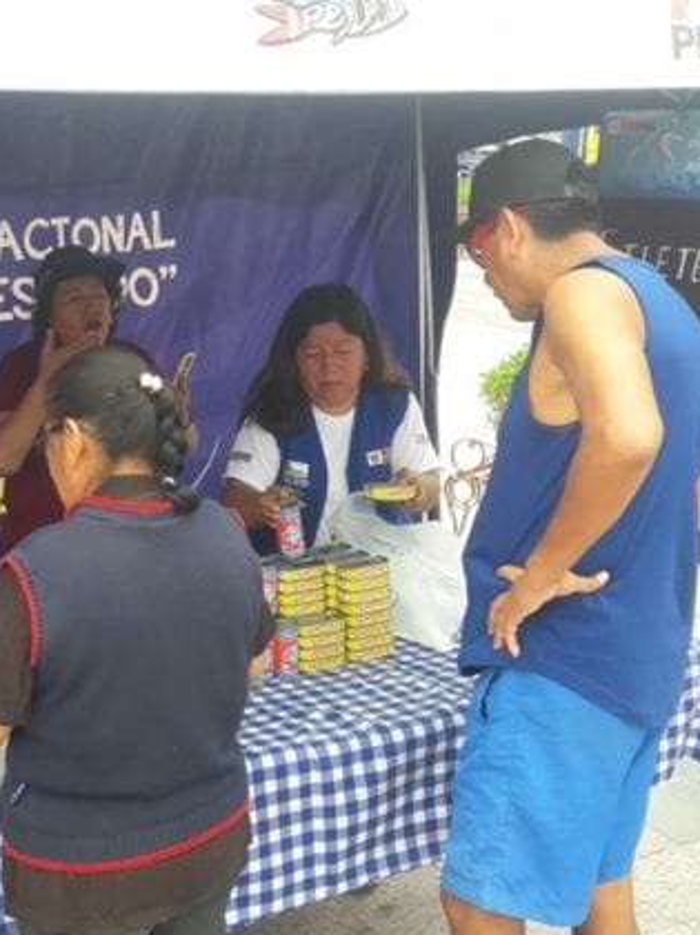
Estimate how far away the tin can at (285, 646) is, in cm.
282.8
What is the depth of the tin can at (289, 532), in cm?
305.5
